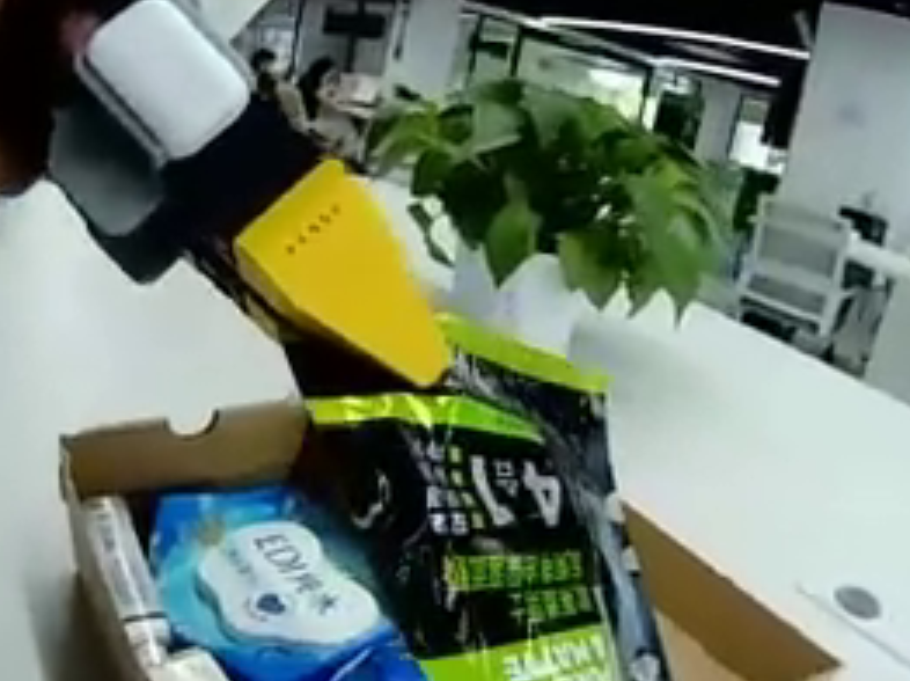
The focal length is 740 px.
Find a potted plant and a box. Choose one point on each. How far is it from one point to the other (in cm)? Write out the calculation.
Potted plant: pixel (574, 206), depth ≈ 67.0 cm
Box: pixel (751, 675), depth ≈ 36.6 cm
Gap across the image ≈ 34.4 cm
Depth gap = 67.0 − 36.6 = 30.4 cm
Distance = √(gap across the image² + depth gap²) = √(34.4² + 30.4²) = 45.9 cm
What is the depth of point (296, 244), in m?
0.129
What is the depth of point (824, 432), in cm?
79.2
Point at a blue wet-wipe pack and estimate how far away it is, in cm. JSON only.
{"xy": [265, 581], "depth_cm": 34.9}
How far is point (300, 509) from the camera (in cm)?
41.9
